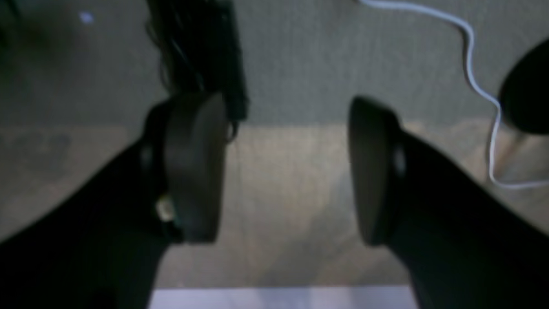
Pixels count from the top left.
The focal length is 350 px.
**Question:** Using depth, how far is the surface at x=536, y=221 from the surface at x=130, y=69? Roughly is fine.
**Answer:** 1016 millimeters

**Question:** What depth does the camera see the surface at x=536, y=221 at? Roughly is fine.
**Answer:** 883 millimeters

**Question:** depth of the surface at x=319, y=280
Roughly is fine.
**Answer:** 1049 millimeters

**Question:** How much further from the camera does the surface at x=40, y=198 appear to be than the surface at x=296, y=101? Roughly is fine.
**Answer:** 180 millimeters

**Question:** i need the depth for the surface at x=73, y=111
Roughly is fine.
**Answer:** 704 millimeters

